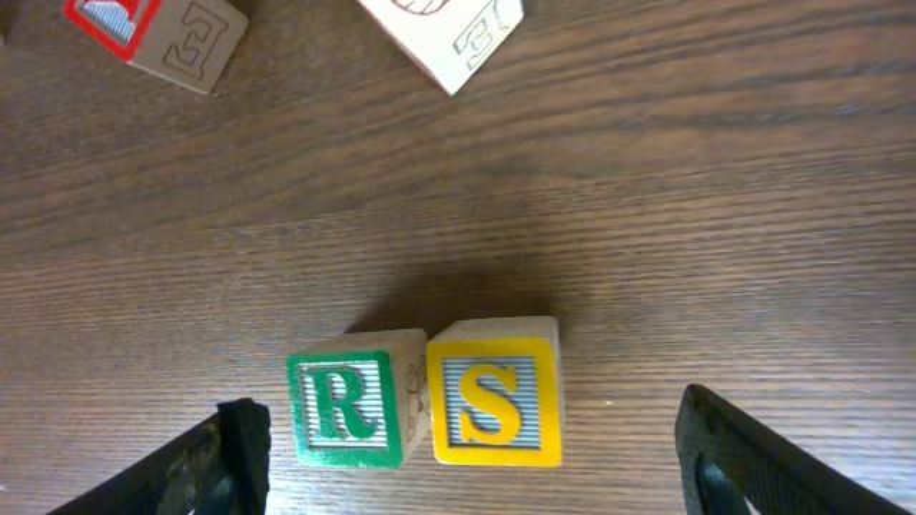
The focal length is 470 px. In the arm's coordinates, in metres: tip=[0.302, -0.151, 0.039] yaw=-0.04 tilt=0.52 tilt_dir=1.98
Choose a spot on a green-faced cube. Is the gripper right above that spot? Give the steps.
Green-faced cube: at (358, 379)
Spot straight below the gripper: (469, 401)
Gap right in the image ~ -0.029 m
Gap up in the image ~ 0.003 m
Image right, in the arm's axes = (cos(yaw), sin(yaw)) = (cos(-0.04), sin(-0.04)) = (0.999, -0.040)
Image up, in the arm's axes = (-sin(yaw), cos(yaw)) = (0.040, 0.999)
Move = gap right * image right + gap up * image up = -0.029 * (0.999, -0.040) + 0.003 * (0.040, 0.999) = (-0.029, 0.004) m
Target = tip + move = (0.302, -0.151) + (-0.029, 0.004) = (0.273, -0.147) m
Length of the move = sqrt((-0.029)**2 + 0.004**2) = 0.029 m
Lined up (within 0.02 m)? 0.029 >= 0.02, so no
